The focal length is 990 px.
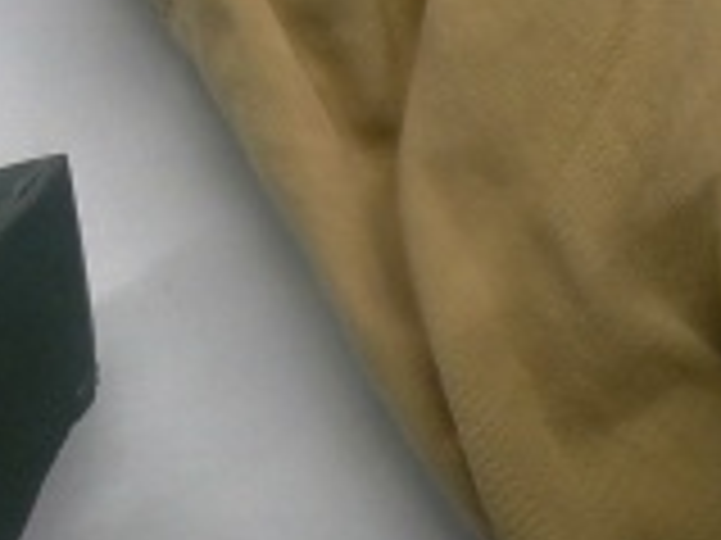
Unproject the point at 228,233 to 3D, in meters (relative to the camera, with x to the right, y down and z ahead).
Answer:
(-0.016, -0.004, 0.124)

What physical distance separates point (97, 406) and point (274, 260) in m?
0.028

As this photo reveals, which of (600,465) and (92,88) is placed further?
(92,88)

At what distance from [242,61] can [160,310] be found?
1.30 inches

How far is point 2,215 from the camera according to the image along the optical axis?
0.289ft

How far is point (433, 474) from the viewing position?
10.1 centimetres

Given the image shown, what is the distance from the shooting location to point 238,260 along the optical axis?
12.3 cm

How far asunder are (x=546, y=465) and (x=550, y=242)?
2.3 centimetres

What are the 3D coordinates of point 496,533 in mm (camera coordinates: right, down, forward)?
(13, 26, 95)

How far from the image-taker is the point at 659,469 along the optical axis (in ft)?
0.328

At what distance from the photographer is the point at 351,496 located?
0.113m

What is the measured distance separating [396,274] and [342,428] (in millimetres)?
24

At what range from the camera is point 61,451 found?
109 mm

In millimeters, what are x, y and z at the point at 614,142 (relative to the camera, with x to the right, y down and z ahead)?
(27, -13, 106)

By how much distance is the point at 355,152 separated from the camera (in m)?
0.105

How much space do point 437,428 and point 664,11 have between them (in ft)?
0.174

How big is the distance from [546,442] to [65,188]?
54 mm

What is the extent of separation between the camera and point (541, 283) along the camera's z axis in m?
0.102

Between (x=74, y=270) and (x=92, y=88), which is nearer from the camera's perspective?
(x=74, y=270)

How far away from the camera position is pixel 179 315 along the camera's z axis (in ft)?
0.388
